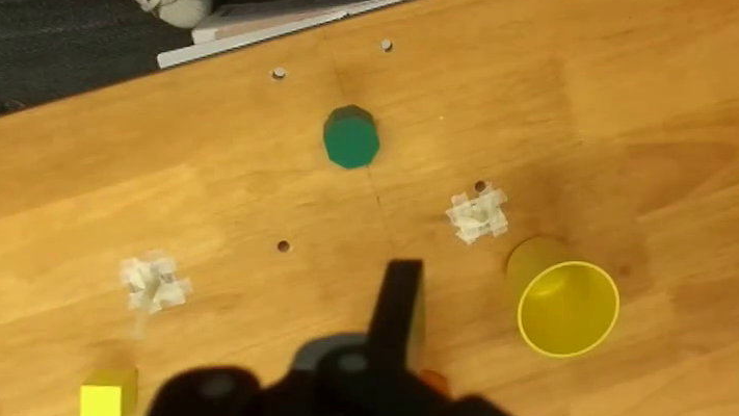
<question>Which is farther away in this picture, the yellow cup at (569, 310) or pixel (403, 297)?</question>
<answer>yellow cup at (569, 310)</answer>
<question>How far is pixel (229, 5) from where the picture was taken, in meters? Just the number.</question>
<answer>1.256</answer>
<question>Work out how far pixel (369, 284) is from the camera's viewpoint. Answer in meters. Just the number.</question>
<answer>0.621</answer>
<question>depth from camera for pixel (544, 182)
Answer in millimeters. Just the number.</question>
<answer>601</answer>
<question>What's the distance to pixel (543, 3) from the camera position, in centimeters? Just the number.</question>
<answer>55.5</answer>
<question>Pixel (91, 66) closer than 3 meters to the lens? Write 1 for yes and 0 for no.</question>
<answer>1</answer>
